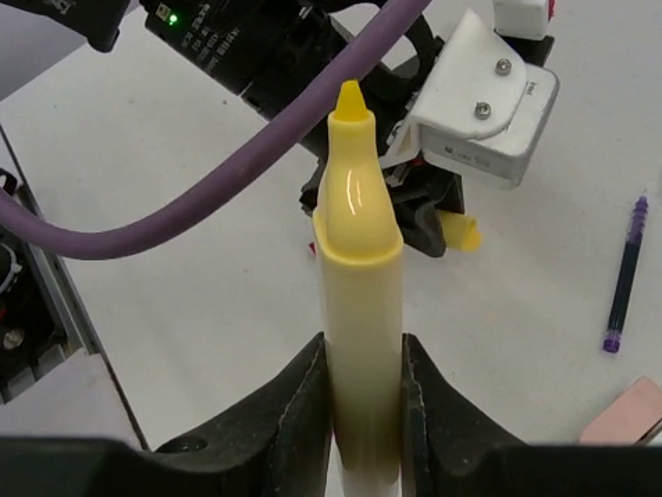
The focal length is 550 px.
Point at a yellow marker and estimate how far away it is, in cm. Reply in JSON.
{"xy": [355, 224], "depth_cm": 8.6}
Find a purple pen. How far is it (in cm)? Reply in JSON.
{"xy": [639, 215], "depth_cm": 36.9}
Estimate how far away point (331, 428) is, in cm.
12.8
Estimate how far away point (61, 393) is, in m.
0.427
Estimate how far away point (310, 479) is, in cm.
8.5
